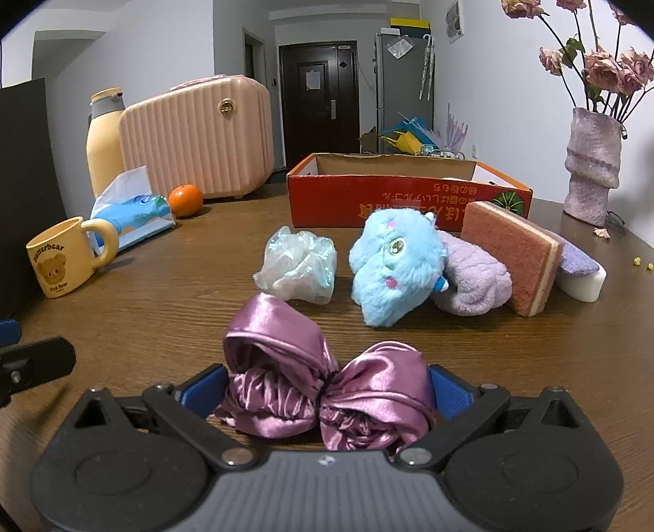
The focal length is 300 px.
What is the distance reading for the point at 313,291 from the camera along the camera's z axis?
0.227m

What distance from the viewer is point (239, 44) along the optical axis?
2367 millimetres

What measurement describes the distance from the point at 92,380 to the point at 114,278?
181 millimetres

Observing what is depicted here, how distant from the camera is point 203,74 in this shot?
2.032 meters

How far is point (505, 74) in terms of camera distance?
1.009 metres

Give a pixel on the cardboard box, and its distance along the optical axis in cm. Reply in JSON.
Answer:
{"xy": [401, 197], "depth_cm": 35.4}

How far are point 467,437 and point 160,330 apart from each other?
0.238 metres

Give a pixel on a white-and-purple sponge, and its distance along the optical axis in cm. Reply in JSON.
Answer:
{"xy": [581, 270], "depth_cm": 19.5}

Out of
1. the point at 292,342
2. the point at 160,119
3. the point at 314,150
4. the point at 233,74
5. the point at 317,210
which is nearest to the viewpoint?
the point at 292,342

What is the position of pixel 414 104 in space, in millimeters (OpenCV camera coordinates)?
(850, -1869, 2471)

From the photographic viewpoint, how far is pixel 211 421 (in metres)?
0.144

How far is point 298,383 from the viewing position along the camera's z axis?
11.9 cm

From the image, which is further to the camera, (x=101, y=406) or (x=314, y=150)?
(x=314, y=150)

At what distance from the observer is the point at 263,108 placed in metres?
0.491

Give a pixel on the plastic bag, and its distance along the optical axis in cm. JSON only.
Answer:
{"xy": [299, 266], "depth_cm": 22.1}

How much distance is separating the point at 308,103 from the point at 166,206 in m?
4.604

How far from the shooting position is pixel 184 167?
494 mm

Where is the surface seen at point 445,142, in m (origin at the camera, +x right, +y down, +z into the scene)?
(0.984, -1.279, 2.175)

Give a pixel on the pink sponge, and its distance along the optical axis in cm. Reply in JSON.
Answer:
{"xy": [515, 258], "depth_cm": 21.5}

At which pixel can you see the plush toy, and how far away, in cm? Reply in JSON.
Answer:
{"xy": [393, 266], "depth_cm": 20.0}

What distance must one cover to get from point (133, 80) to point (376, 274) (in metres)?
3.418

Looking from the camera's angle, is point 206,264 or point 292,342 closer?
point 292,342

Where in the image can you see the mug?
[66, 258]
